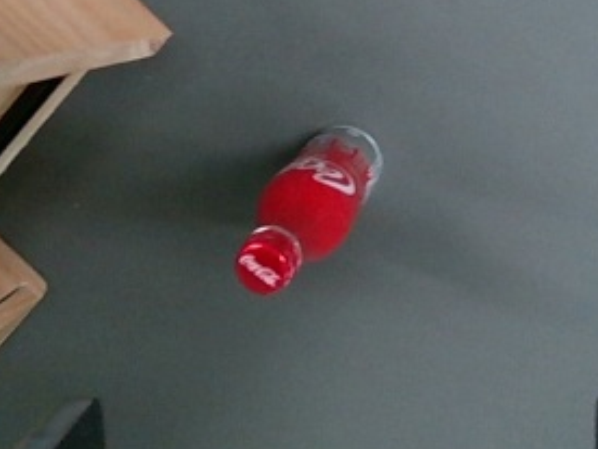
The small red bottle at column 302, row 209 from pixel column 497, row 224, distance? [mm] 181
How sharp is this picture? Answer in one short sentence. The picture is a little soft and grainy.
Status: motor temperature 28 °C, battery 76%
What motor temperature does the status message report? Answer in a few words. 28 °C
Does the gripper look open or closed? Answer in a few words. It looks open.
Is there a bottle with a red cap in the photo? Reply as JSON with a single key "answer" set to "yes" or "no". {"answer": "yes"}
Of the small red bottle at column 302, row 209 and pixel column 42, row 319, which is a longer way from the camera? pixel column 42, row 319
